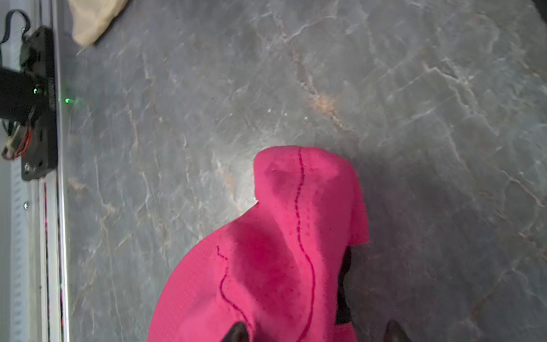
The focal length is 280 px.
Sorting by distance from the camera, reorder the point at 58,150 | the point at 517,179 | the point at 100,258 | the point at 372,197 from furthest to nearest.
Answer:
the point at 58,150 → the point at 100,258 → the point at 372,197 → the point at 517,179

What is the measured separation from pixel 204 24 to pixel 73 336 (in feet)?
1.132

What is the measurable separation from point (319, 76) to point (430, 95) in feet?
0.260

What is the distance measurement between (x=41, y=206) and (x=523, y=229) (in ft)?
1.695

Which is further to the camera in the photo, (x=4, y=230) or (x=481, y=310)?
(x=4, y=230)

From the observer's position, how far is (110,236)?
32.8 centimetres

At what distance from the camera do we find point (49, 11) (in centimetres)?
47.2

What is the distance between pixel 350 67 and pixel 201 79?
0.477 ft

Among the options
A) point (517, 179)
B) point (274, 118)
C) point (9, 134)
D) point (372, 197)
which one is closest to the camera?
point (517, 179)

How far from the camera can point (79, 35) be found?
0.388 metres

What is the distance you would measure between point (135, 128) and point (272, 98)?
172mm

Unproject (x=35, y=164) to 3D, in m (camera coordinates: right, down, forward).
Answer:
(-0.308, -0.007, 0.421)

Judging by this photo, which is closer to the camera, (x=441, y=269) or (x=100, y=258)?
(x=441, y=269)

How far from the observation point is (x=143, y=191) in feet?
1.003

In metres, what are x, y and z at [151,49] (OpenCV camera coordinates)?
(-0.125, -0.119, 0.324)

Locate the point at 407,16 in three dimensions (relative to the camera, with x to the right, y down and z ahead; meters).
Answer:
(0.088, -0.094, 0.177)

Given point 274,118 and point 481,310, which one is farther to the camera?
point 274,118

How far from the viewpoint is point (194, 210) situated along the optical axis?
263mm

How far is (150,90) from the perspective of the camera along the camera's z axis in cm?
31.8

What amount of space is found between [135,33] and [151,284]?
0.252 metres

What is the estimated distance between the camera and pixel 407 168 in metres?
0.166

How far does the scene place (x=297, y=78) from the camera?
0.718 feet

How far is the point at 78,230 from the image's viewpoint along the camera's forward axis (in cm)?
36.4
